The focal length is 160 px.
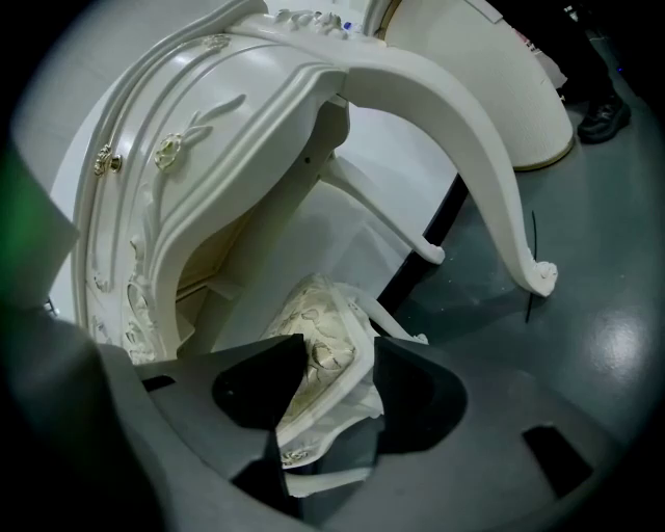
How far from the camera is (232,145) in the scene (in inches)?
2.80

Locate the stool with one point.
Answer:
(322, 342)

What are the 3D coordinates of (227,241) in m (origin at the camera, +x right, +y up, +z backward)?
(-0.277, 0.055, -0.354)

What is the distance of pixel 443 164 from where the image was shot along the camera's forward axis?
56.0 cm

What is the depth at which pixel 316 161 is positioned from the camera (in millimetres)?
366

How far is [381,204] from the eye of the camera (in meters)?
0.449

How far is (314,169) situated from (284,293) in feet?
1.351

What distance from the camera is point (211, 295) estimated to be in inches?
15.15

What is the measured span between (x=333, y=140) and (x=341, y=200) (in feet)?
0.762

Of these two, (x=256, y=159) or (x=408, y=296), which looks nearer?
(x=256, y=159)

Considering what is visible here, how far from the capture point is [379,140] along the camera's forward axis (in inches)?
19.84

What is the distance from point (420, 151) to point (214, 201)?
0.764 metres

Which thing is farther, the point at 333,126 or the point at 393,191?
the point at 393,191

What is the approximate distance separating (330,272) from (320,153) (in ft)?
1.231

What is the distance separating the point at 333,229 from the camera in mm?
536

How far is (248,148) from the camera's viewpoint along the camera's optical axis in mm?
74

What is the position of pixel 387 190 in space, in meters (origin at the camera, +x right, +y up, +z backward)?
(0.191, 0.269, -0.538)

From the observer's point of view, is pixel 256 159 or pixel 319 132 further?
pixel 319 132
